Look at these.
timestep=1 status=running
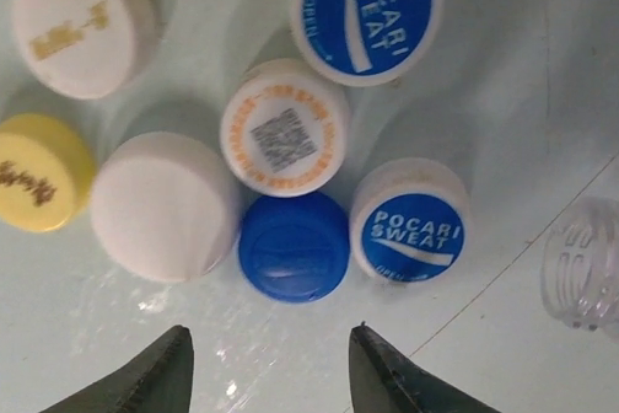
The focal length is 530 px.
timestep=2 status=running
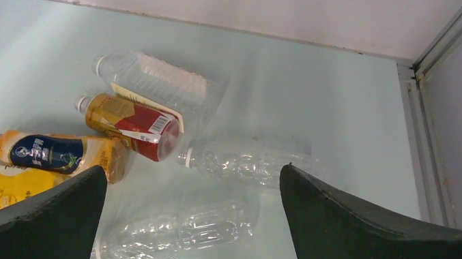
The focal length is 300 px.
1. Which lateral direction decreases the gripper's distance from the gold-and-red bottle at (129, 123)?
left
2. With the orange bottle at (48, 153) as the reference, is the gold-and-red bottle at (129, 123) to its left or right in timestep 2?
right
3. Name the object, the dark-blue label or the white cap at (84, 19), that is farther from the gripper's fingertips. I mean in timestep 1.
white cap
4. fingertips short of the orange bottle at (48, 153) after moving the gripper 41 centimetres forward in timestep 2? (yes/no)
no
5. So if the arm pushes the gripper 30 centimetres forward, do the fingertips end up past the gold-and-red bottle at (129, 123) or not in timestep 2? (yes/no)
yes
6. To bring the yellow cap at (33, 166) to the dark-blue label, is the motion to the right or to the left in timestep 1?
right
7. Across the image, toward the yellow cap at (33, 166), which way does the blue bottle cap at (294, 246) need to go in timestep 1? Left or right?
left
